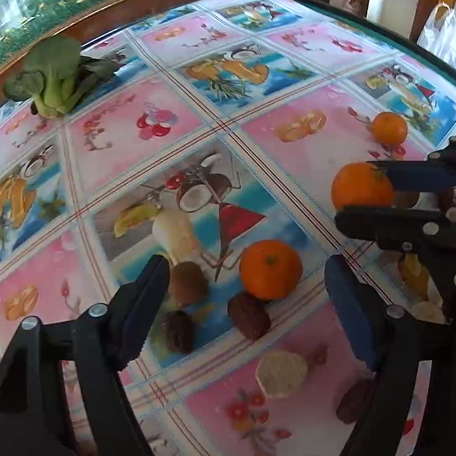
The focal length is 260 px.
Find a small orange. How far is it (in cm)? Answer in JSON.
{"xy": [270, 268], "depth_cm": 12.3}
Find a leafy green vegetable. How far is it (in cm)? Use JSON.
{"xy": [58, 78], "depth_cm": 22.7}
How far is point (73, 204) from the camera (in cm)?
18.5
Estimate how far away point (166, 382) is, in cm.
11.5
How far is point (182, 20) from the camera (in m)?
0.371
